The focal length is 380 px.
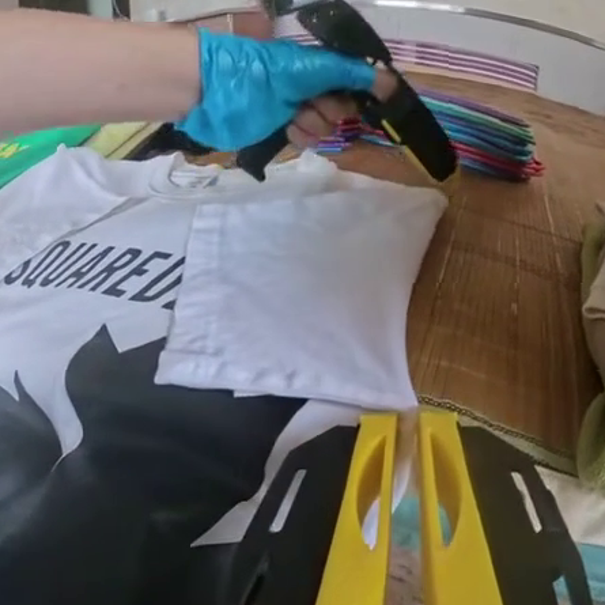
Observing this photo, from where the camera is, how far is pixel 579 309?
36.3 cm

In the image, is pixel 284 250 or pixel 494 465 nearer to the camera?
pixel 494 465

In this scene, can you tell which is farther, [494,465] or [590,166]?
[590,166]

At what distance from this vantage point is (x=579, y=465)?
0.683 ft

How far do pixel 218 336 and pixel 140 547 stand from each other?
17.2 cm

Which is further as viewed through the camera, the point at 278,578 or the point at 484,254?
the point at 484,254

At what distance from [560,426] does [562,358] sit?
0.087 metres

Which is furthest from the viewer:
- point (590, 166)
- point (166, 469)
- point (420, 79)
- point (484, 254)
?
point (420, 79)

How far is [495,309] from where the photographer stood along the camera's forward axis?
365mm

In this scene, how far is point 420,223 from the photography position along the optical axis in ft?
1.530

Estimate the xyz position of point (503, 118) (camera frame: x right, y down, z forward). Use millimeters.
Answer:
(327, -353, 602)

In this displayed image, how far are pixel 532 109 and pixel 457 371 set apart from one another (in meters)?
1.963

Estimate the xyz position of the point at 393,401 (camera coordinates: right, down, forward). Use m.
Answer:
(0.063, 0.068, 0.254)

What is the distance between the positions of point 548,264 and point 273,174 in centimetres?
42.2

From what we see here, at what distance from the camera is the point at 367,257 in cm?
40.7

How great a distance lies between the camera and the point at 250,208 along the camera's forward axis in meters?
0.518

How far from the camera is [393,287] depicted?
1.205ft

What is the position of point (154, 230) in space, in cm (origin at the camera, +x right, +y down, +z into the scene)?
(-20.1, -10.3, 51.9)

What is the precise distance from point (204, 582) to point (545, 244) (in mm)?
569

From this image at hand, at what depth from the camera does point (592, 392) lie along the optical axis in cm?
27.0

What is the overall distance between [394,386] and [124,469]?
8.00 inches

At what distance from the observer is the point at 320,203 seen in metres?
0.509

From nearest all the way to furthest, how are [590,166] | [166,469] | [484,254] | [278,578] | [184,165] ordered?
[278,578] → [166,469] → [484,254] → [184,165] → [590,166]
